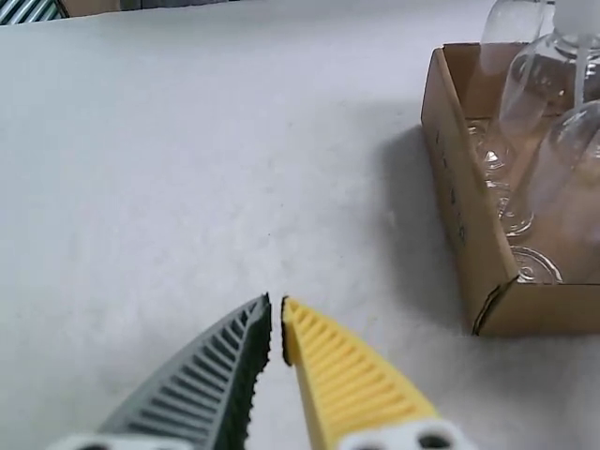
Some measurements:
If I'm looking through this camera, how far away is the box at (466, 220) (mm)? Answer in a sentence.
The distance between the lens and the box at (466, 220) is 188 mm.

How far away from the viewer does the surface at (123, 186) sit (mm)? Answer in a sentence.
From where the picture was taken, the surface at (123, 186) is about 253 mm away.

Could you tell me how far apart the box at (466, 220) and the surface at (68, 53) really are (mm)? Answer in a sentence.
The box at (466, 220) and the surface at (68, 53) sit about 338 mm from each other.

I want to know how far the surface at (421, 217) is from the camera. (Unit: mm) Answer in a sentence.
The estimated depth of the surface at (421, 217) from the camera is 226 mm.

